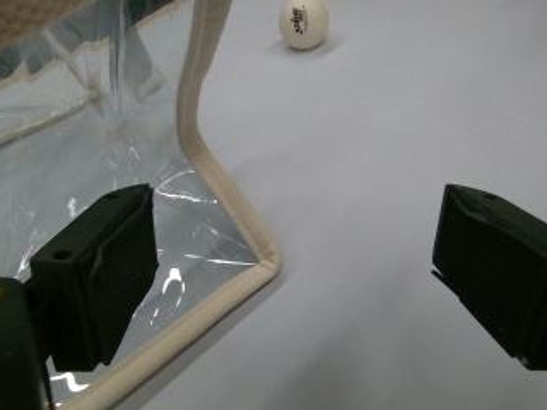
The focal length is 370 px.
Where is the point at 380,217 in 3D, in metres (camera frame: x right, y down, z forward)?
(0.049, 0.006, 0.172)

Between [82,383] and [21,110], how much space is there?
0.272 meters

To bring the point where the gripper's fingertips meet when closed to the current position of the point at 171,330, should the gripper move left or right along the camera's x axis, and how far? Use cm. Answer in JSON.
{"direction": "left", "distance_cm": 4.8}

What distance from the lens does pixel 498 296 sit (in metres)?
0.080

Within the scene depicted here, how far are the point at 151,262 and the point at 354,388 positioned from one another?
8.0 cm

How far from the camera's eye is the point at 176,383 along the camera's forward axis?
5.23 inches

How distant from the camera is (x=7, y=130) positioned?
0.287 m

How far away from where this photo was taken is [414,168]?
191 millimetres

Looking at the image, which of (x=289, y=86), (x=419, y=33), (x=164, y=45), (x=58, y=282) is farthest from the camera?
(x=164, y=45)

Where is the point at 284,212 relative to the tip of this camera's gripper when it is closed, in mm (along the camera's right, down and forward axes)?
(-4, -3, 71)

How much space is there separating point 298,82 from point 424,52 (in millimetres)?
98

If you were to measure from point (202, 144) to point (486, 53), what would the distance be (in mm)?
222

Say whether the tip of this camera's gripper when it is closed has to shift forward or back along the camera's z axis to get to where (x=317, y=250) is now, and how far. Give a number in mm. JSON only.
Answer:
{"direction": "forward", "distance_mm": 52}

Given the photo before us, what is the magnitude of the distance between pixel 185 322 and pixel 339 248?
2.81 inches

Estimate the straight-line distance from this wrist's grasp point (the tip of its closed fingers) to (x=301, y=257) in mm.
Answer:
53

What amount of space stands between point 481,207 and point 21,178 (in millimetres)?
265

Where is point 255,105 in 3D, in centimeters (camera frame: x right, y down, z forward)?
(-1.3, -7.0, 25.7)

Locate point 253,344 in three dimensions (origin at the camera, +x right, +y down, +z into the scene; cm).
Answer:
(-0.7, 5.2, 13.9)

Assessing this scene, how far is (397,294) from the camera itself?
14.4 cm

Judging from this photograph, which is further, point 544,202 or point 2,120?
point 2,120

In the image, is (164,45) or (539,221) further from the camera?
(164,45)

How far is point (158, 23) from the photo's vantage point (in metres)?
0.412

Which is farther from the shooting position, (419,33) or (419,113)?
(419,33)

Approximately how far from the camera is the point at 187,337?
140mm

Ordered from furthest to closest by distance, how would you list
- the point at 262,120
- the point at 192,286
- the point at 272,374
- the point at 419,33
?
the point at 419,33, the point at 262,120, the point at 192,286, the point at 272,374

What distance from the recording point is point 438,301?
0.140 meters

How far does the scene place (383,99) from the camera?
239 mm
